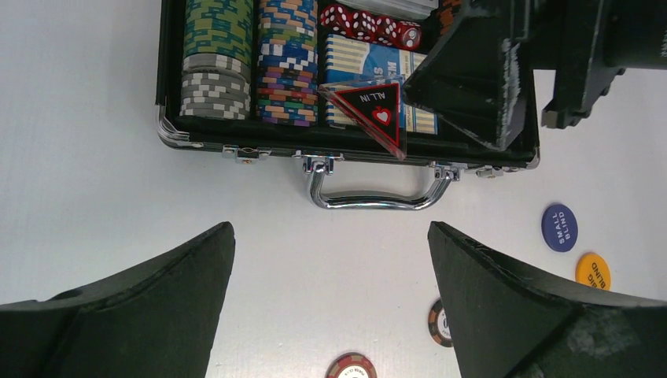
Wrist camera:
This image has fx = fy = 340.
Need the left-right offset of the metal handle at (371,200) wrt the fingertips. Use inches.
=> About 1.2 inches to the right.
Along the approach direction, how far must the gripper still advance to reach the metal handle at (371,200), in inches?
=> 3.0 inches ahead.
